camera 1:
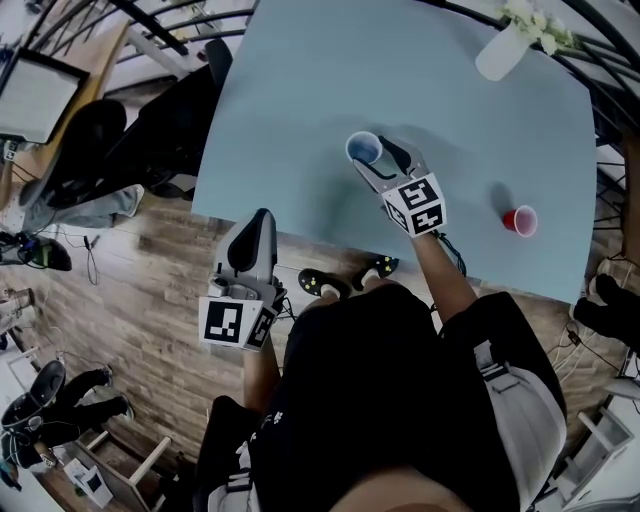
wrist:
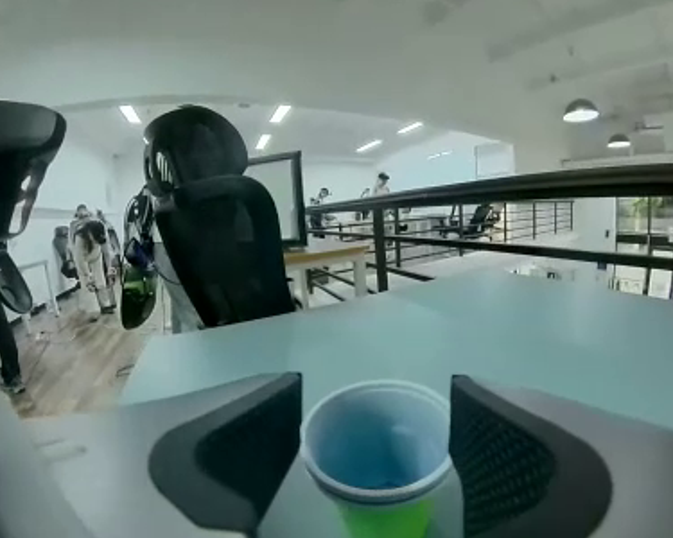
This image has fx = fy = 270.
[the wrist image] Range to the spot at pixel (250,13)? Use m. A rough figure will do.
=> 2.2
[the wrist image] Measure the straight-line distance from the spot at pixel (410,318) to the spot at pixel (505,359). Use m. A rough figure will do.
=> 0.2
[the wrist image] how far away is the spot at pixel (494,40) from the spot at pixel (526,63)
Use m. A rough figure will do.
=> 0.8
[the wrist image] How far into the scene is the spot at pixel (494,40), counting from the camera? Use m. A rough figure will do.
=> 2.8
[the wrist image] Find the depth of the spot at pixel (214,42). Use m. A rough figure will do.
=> 2.2
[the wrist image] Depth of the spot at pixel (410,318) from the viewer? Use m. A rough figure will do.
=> 0.5
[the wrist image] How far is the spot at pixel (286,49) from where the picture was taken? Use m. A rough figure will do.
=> 2.5
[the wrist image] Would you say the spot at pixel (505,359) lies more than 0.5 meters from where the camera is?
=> No
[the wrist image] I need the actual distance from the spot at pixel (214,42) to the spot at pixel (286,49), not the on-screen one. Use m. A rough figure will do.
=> 0.8
